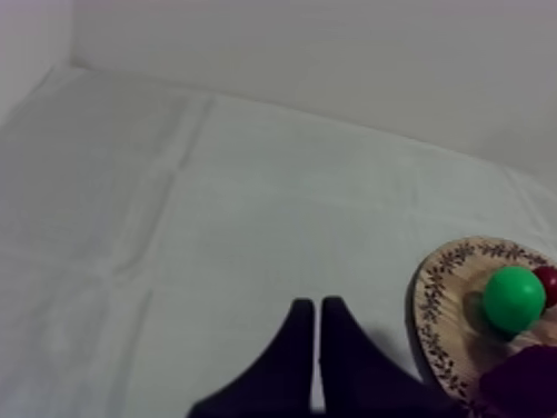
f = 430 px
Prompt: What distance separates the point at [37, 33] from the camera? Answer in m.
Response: The point at [37, 33] sits 0.515 m from the camera.

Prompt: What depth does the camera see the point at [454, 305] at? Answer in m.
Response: Seen from the camera, the point at [454, 305] lies at a depth of 0.390 m.

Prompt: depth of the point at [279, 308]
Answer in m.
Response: The point at [279, 308] is at a depth of 0.352 m.

